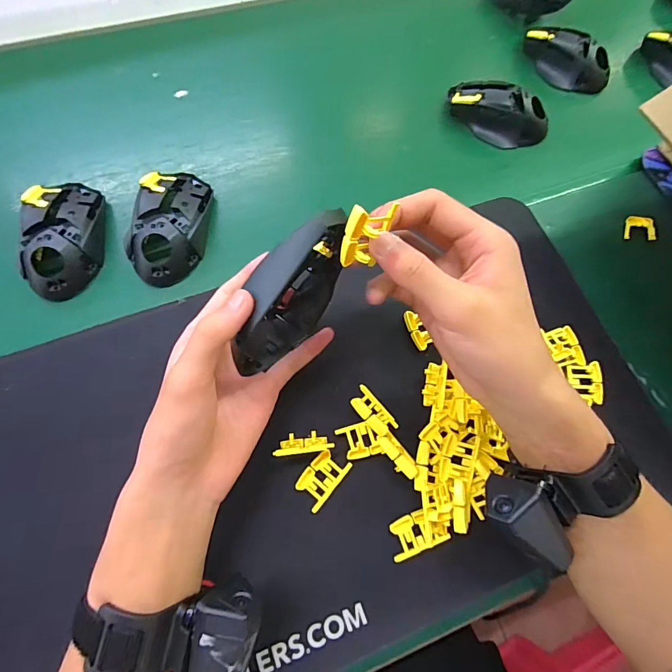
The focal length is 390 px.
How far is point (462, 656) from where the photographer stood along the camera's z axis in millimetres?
448

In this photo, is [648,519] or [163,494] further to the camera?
[648,519]

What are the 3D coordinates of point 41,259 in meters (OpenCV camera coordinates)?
(-0.274, -0.071, 0.359)

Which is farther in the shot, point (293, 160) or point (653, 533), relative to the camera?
point (293, 160)

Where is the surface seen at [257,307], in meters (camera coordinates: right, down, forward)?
(-0.044, -0.016, 0.221)

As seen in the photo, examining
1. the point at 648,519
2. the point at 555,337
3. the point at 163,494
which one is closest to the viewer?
the point at 163,494

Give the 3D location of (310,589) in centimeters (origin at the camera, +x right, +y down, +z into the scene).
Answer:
(-1.8, 18.2, 28.9)

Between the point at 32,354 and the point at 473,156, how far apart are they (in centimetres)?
48.2

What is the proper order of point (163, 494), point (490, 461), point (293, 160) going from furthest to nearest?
point (293, 160) → point (490, 461) → point (163, 494)

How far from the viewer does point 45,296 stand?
35.1cm

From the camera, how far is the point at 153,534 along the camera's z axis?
22.4 centimetres

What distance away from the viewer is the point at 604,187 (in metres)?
0.419

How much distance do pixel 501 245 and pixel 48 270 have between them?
0.386 metres

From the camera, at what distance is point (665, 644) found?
265 mm

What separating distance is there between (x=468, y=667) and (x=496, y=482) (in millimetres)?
330

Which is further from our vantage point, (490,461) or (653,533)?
(490,461)

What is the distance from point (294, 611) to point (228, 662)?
7.4 cm

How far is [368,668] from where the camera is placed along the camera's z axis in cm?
27.7

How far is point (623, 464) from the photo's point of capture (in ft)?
0.777

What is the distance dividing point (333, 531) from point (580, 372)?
0.247 metres

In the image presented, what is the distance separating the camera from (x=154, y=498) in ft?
0.724

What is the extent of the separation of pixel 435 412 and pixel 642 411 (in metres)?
0.189

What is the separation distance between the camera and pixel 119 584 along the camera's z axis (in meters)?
0.222
